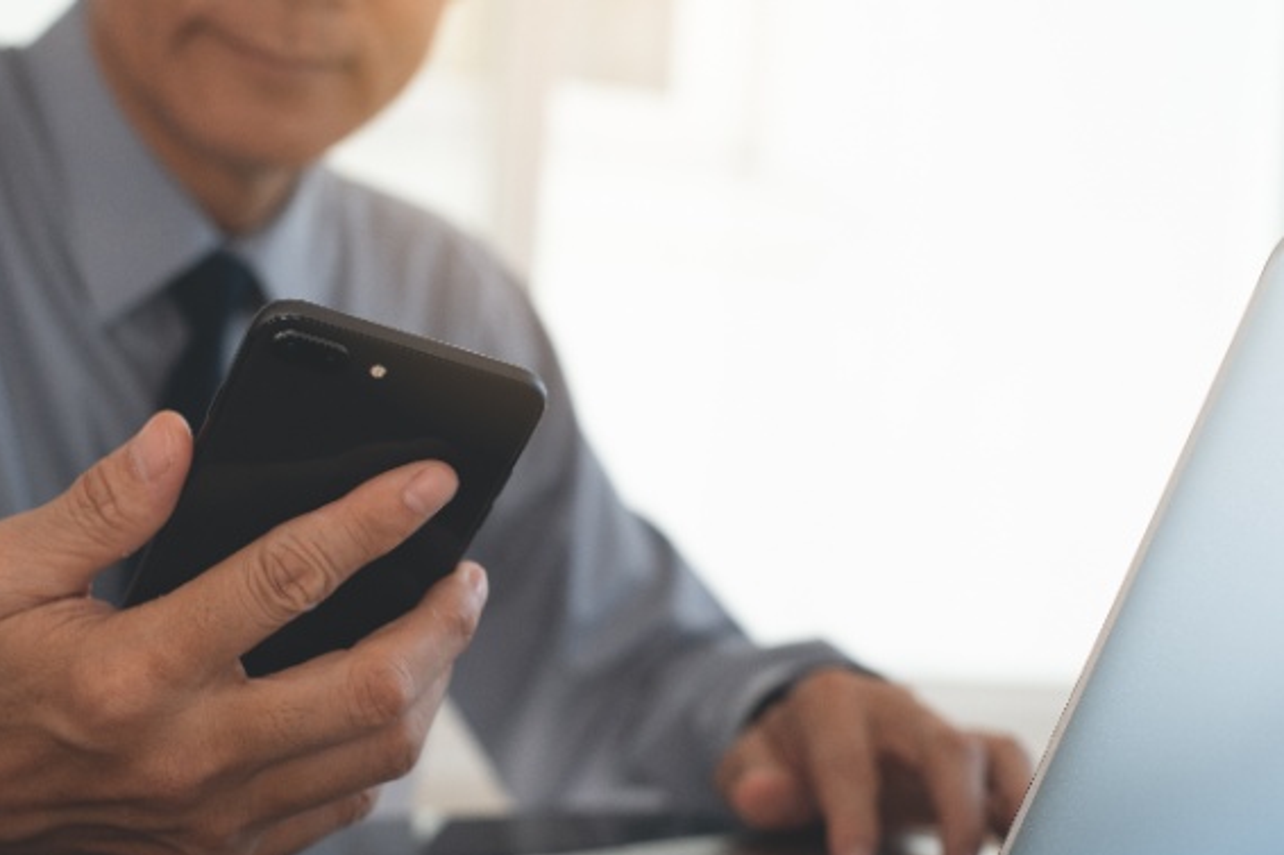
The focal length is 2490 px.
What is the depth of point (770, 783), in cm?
107.7
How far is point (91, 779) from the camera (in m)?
0.75
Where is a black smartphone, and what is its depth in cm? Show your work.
Position in the image: (327, 450)
Opposite edges: (128, 599), (504, 363)
Apparent size = sqrt((504 - 128)**2 + (599 - 363)**2) = 444 px
True size ~ 13.2 cm
Distance = focal length * true size / apparent size = 2490 * 13.2 / 444 = 74.0 cm
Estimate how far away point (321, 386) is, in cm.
72.6
